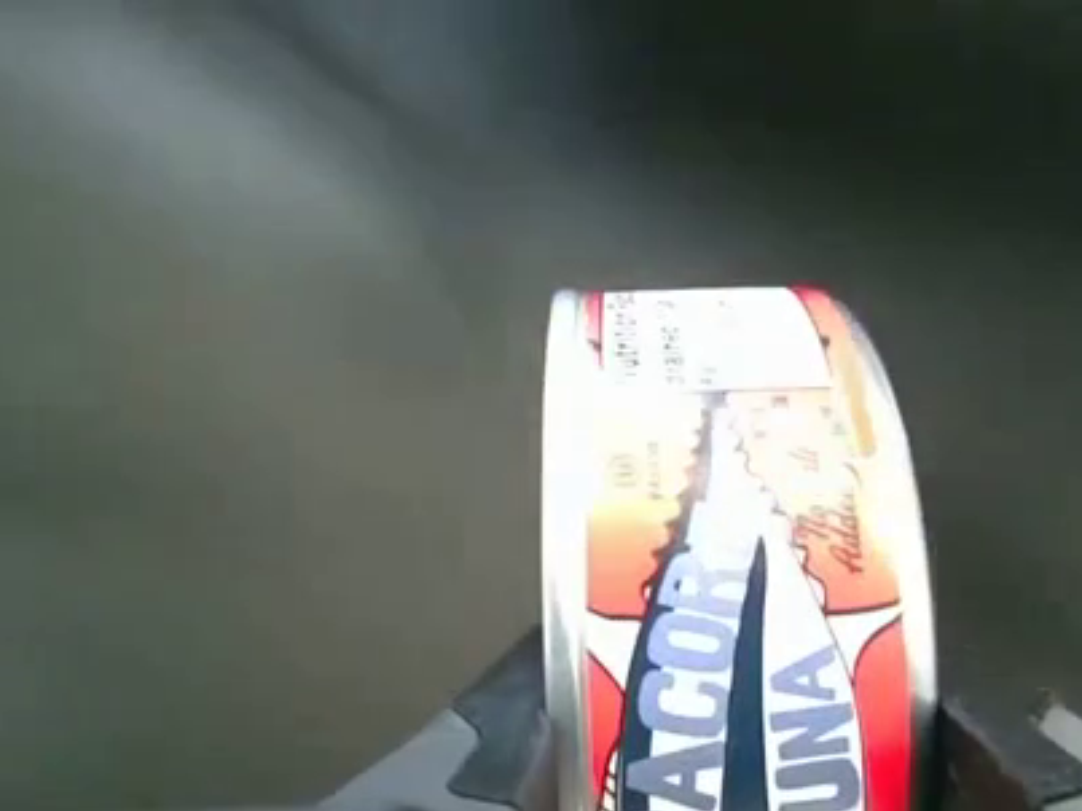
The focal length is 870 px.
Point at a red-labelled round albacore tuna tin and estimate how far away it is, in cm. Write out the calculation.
Pixel: (734, 565)
Edge pixels: (547, 633), (930, 623)
Size in the image = sqrt((930 - 547)**2 + (633 - 623)**2) = 383 px
True size ~ 3.5 cm
Distance = focal length * true size / size in the image = 870 * 3.5 / 383 = 8.0 cm
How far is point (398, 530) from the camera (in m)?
0.312
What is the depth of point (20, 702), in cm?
36.1
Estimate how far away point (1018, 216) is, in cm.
25.8
